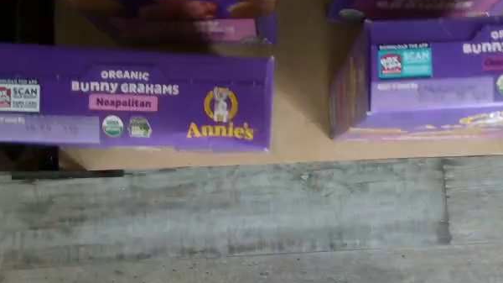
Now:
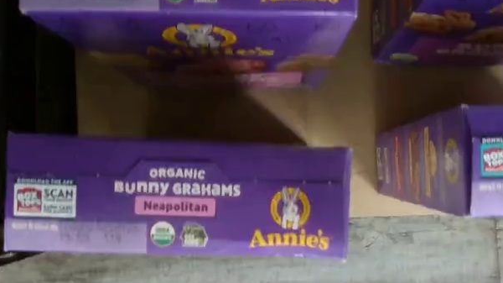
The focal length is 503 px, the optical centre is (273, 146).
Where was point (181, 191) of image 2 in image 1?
[128, 90]
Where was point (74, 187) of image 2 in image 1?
[38, 86]
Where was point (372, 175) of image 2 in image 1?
[325, 125]
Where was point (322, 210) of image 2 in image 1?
[247, 106]
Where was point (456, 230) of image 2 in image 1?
[408, 180]
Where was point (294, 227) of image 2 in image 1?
[224, 120]
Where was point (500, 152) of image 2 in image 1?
[395, 57]
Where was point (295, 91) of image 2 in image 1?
[254, 47]
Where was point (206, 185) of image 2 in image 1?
[150, 85]
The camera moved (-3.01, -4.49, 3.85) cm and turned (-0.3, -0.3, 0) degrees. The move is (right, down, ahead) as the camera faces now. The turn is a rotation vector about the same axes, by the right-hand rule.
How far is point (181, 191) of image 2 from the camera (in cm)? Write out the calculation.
Match in image 1: (128, 90)
Lens distortion: small
Corrected for the turn = (128, 90) rotated by (0.3, 0.3, 0) degrees = (131, 87)
Disparity in y = 87 - 191 = -104 px
Pixels from centre = 87 - 146 = -59 px
Depth = (focal length · move down - pixels from centre · move ahead) / disparity = (503 · (-4.49) - (-59) · 3.85) / (-104) = (-2258.47 - (-227.15)) / (-104) = -2031.32 / (-104) = 19.5 cm
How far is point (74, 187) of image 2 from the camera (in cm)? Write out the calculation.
Match in image 1: (38, 86)
Lens distortion: small
Corrected for the turn = (38, 86) rotated by (0.3, 0.3, 0) degrees = (41, 83)
Disparity in y = 83 - 187 = -104 px
Pixels from centre = 83 - 146 = -63 px
Depth = (focal length · move down - pixels from centre · move ahead) / disparity = (503 · (-4.49) - (-63) · 3.85) / (-104) = (-2258.47 - (-242.55)) / (-104) = -2015.92 / (-104) = 19.4 cm
